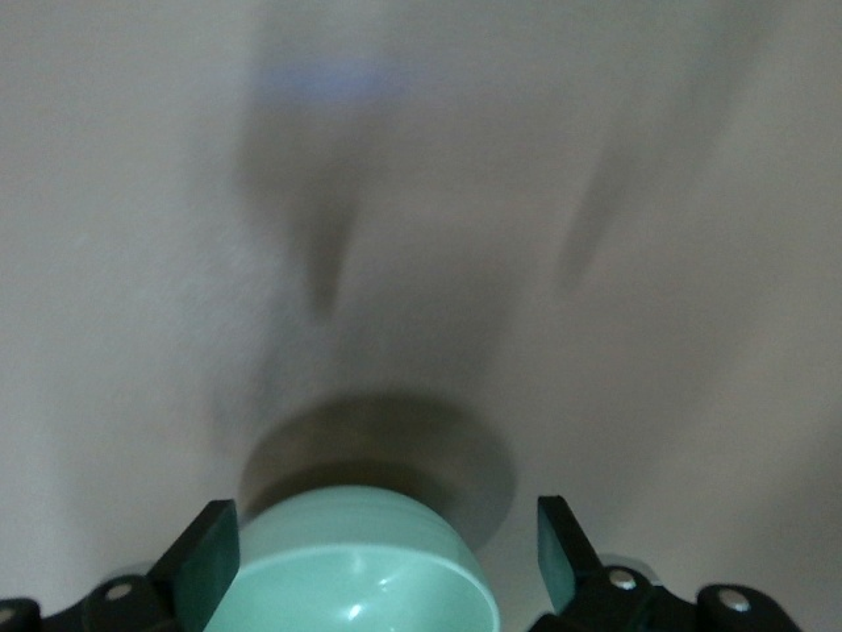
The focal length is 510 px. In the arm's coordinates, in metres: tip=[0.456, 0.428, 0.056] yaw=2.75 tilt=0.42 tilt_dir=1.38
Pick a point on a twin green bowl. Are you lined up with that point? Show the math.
Twin green bowl: at (372, 586)
Spot straight below the gripper: (383, 388)
Error right in the picture ≈ -0.012 m
Error up in the picture ≈ -0.109 m
Picture right, in the arm's axes = (cos(yaw), sin(yaw)) = (cos(2.75), sin(2.75)) = (-0.924, 0.382)
Picture up, in the arm's axes = (-sin(yaw), cos(yaw)) = (-0.382, -0.924)
Move = error right × picture right + error up × picture up = -0.012 × (-0.924, 0.382) + (-0.109) × (-0.382, -0.924) = (0.053, 0.096) m
Goal = tip + move = (0.456, 0.428) + (0.053, 0.096) = (0.509, 0.524) m
Distance to move = √(0.053² + 0.096²) = 0.110 m
Lined up (within 0.02 m)? 0.110 ≥ 0.02, so no
